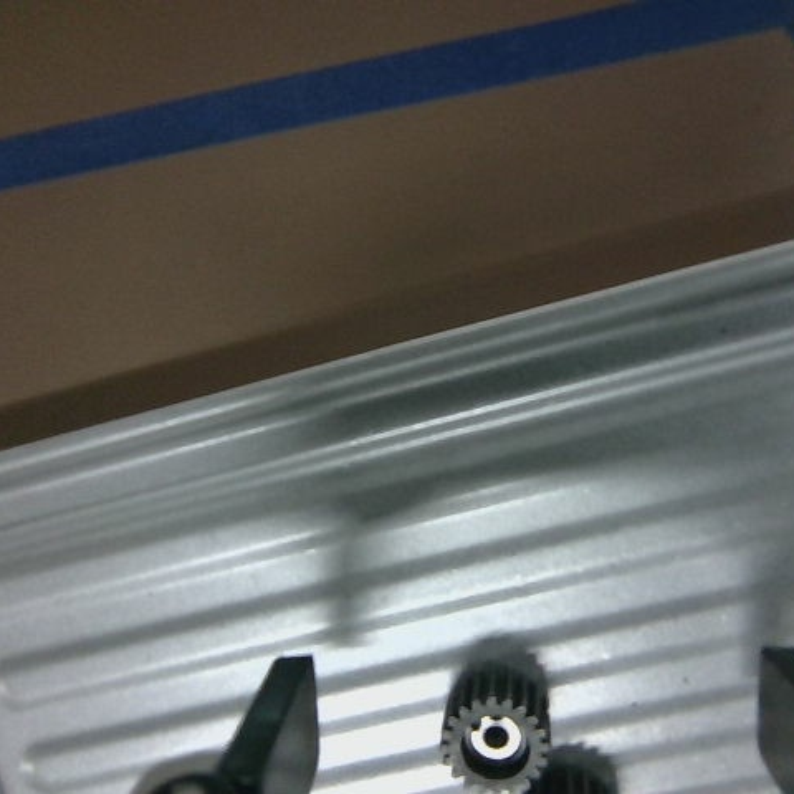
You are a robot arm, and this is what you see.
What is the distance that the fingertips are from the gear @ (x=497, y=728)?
1.3 centimeters
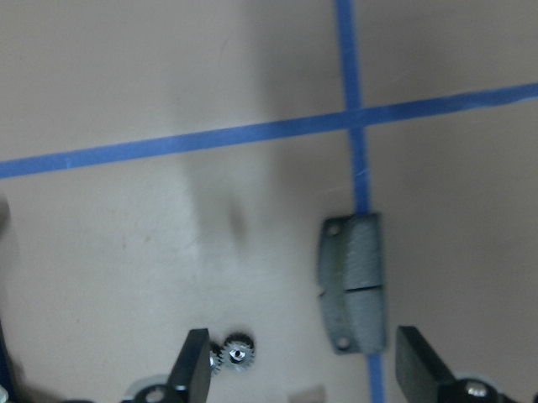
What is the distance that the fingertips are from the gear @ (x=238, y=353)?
10.8 centimeters
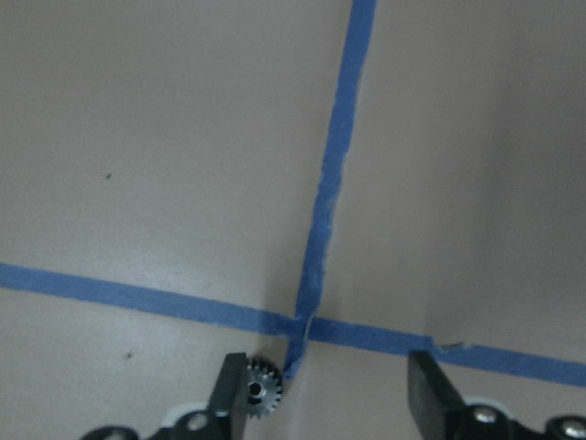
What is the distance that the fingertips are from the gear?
3.0 centimeters
